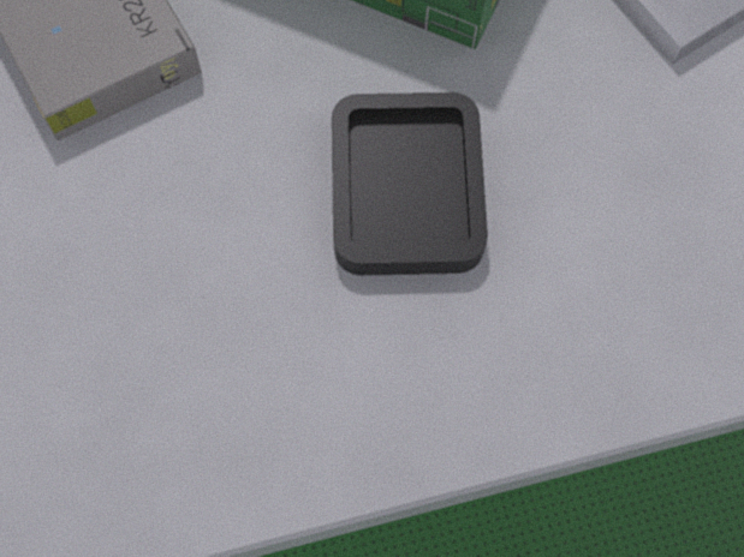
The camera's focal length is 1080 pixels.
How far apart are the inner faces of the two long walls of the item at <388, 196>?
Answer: 4.9 centimeters
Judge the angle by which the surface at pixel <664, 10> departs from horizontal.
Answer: 0°
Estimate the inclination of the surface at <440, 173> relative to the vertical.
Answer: 90°
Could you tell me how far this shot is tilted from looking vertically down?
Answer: 20°
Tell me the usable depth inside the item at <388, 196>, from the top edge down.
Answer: 0.8 centimeters
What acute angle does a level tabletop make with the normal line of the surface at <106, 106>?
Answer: 0°
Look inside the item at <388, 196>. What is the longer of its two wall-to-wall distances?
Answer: 6.4 centimeters
